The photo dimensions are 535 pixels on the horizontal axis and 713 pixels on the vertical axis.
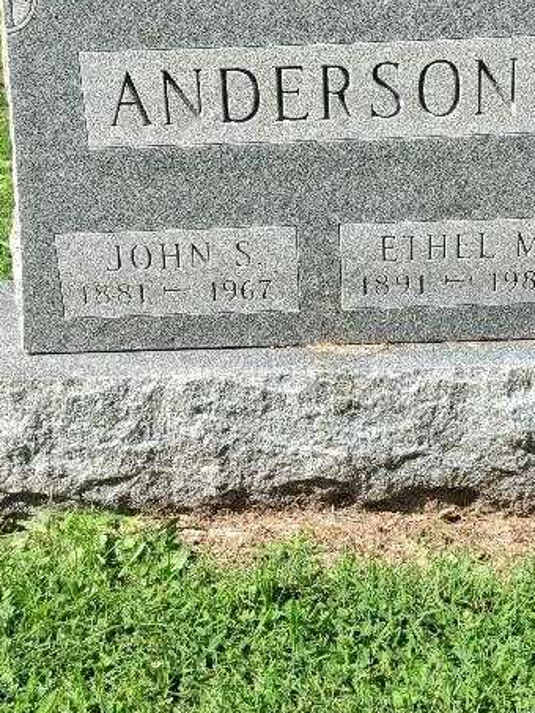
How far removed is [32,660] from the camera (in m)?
2.81

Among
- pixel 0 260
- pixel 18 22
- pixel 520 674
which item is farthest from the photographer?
pixel 0 260

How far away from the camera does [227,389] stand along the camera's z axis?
329 centimetres

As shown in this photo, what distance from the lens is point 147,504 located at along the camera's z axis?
3411 millimetres

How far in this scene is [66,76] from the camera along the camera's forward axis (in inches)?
127

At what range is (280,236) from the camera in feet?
11.0

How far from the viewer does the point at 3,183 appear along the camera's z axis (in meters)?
5.99

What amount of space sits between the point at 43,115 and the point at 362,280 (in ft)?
2.97

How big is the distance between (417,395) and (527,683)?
0.84m

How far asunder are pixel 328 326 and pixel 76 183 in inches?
29.2

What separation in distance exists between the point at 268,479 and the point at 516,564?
0.66 meters

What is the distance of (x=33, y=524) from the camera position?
3.37 metres

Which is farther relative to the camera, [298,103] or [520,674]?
[298,103]

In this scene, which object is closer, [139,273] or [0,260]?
[139,273]

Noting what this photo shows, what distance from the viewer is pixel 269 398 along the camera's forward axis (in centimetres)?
328

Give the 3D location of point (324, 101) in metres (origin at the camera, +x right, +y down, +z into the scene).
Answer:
(0.14, -0.64, 3.25)

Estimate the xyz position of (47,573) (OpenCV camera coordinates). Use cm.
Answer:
(-51, 50, 310)

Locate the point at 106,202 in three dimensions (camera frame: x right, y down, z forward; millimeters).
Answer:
(-409, -392, 3335)

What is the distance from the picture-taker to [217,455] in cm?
334

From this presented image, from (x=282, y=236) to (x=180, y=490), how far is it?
0.70 m

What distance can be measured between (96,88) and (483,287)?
1.10 metres

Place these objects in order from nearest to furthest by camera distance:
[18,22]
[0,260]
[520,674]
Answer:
1. [520,674]
2. [18,22]
3. [0,260]

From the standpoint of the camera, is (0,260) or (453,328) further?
(0,260)
